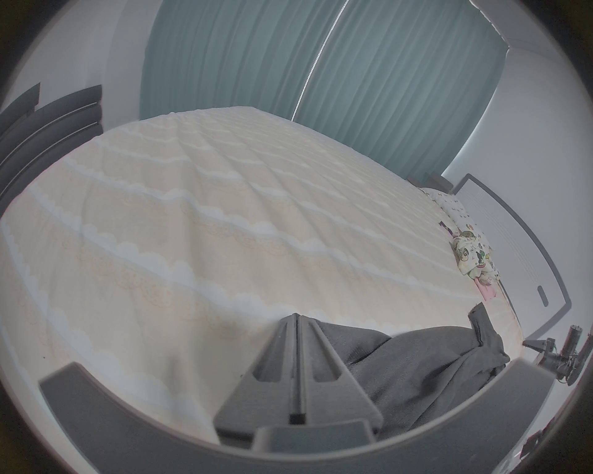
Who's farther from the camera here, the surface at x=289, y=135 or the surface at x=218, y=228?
The surface at x=289, y=135.
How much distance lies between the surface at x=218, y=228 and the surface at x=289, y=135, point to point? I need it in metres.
Around 0.529 m.
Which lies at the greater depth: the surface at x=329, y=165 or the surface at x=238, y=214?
The surface at x=329, y=165.
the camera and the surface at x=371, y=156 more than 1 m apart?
Yes.
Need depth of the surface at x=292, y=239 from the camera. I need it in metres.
Around 0.167 m.
